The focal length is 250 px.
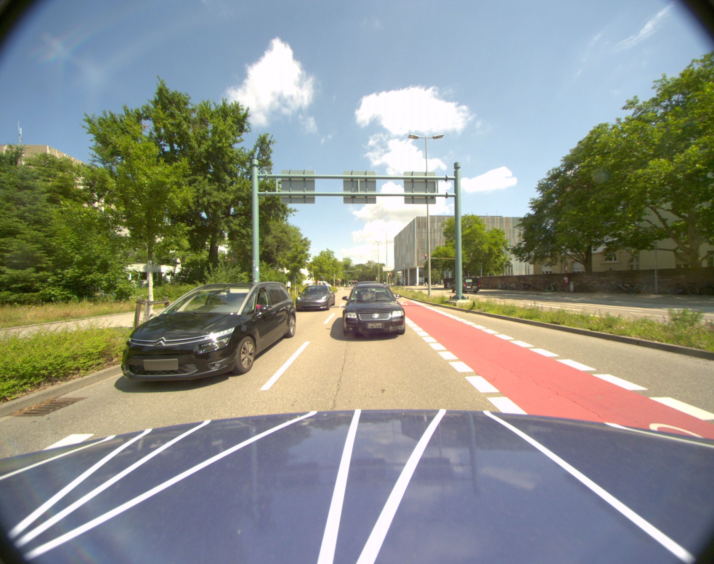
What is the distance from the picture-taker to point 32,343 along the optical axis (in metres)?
4.80

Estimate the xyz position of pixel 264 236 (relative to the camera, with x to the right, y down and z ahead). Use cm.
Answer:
(-1185, -605, 3174)

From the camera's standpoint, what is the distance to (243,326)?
457cm

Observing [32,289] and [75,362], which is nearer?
[75,362]

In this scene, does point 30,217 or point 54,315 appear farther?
point 30,217

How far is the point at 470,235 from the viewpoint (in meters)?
52.5

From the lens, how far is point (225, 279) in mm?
22236

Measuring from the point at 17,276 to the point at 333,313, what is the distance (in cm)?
1403

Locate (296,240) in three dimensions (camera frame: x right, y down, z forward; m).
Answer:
(-10.40, -7.47, 42.31)

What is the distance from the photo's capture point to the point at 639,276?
2349 centimetres

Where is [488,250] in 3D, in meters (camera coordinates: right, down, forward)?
(24.50, -6.44, 47.25)

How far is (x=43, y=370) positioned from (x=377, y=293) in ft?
23.0

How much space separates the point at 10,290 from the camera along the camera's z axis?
11.2 metres

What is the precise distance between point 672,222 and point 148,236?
149 feet

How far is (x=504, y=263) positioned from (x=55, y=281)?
196 feet

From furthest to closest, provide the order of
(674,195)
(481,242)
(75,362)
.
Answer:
(481,242)
(674,195)
(75,362)

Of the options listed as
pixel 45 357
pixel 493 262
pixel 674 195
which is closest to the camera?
pixel 45 357

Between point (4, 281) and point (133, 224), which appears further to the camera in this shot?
point (4, 281)

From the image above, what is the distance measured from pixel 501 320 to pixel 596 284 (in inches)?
1076

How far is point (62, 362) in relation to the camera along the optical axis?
403 cm

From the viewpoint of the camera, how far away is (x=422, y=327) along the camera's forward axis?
28.4 feet

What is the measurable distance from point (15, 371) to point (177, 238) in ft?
13.6

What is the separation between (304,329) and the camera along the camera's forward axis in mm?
9136
